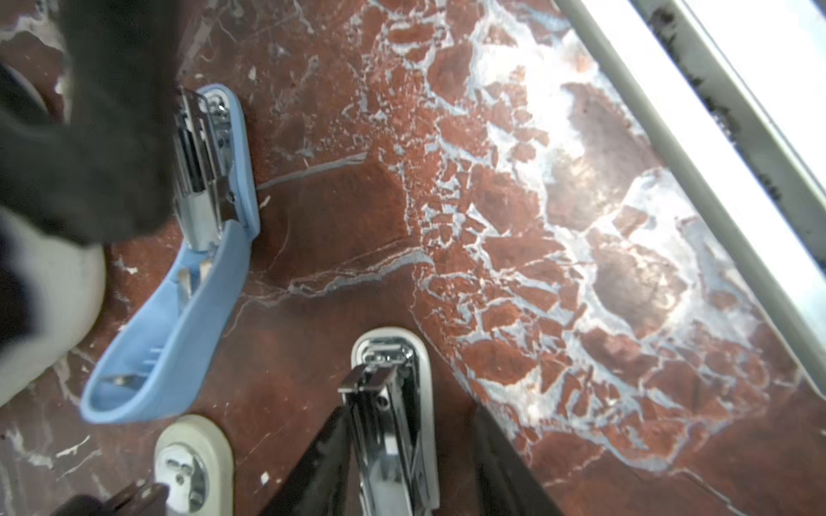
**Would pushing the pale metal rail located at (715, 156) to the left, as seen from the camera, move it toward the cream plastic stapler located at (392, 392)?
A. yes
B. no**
A

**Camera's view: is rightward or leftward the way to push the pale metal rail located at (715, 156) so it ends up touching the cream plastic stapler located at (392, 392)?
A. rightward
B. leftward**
B

